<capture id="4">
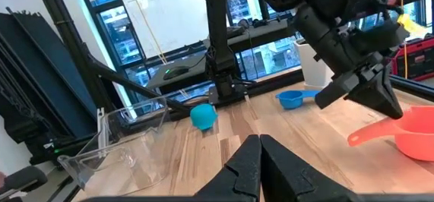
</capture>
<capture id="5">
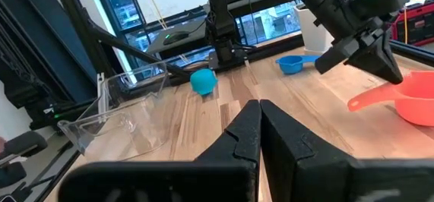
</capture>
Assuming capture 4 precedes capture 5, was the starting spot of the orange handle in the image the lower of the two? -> yes
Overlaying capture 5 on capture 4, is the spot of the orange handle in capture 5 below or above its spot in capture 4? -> above
